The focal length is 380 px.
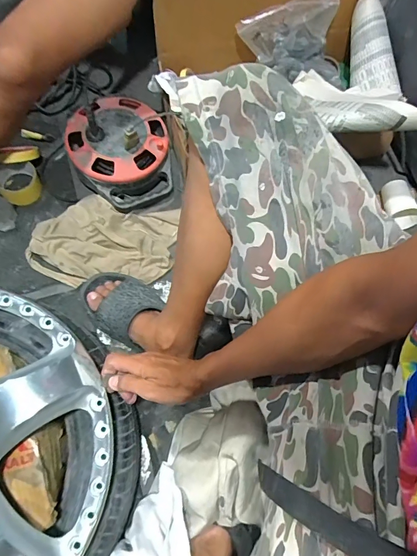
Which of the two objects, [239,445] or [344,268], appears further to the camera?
[239,445]

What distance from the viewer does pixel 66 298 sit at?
2.486 ft

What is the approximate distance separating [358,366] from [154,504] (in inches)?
16.36

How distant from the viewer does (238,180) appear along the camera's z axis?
1.338ft

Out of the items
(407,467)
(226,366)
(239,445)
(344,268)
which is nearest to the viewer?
(407,467)

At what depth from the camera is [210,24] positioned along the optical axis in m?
0.788

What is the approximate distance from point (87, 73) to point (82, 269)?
19.66 inches

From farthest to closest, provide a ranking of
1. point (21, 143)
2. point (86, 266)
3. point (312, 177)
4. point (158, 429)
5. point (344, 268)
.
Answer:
point (21, 143) → point (86, 266) → point (158, 429) → point (312, 177) → point (344, 268)

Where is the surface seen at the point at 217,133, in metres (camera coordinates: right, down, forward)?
(0.010, -0.153, 0.403)

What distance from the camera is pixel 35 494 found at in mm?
471

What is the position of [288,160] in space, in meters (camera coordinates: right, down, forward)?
(0.081, -0.120, 0.386)

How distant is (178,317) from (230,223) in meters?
0.201

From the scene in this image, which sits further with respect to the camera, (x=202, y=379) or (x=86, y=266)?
(x=86, y=266)

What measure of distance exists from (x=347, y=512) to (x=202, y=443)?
33.3cm

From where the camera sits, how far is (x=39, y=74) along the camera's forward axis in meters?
0.626

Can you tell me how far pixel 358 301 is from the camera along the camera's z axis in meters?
0.329

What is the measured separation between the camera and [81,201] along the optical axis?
810 mm

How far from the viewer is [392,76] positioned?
2.418 feet

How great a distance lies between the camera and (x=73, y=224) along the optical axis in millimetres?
775

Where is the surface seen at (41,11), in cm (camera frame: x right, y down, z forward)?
(-25.8, -41.2, 59.8)

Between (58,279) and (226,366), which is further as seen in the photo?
(58,279)

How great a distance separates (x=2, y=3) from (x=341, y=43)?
0.911m

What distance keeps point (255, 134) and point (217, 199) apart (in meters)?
0.091
